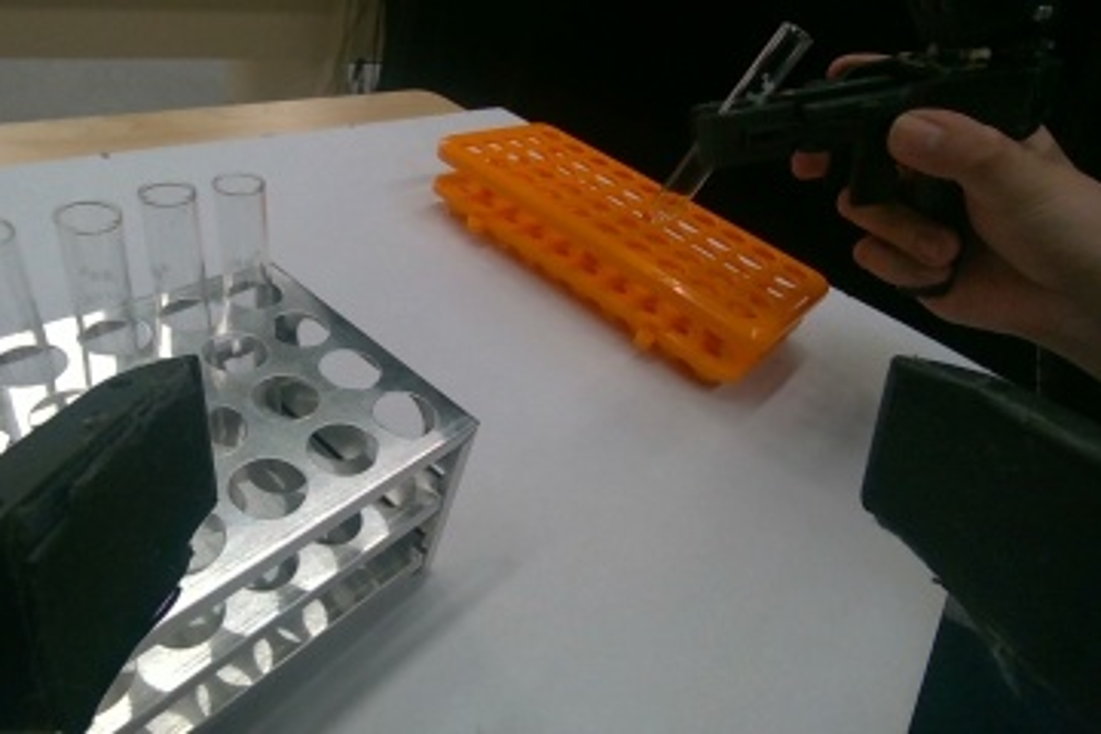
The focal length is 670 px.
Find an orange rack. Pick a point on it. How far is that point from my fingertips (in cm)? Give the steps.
Where the fingertips would meet: pixel (526, 379), depth: about 11.2 cm
Orange rack: pixel (704, 292), depth: about 36.3 cm
Ahead = object depth - fingertip depth = 36.3 - 11.2 = 25.1 cm
Right of the fingertips: about 12.0 cm
Down from the fingertips: about -4.3 cm
Distance = sqrt(ahead^2 + right^2 + down^2) = sqrt(25.1^2 + 12.0^2 + (-4.3)^2) = 28.2 cm
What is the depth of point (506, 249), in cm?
44.1
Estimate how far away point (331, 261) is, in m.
0.383
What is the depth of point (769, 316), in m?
0.357
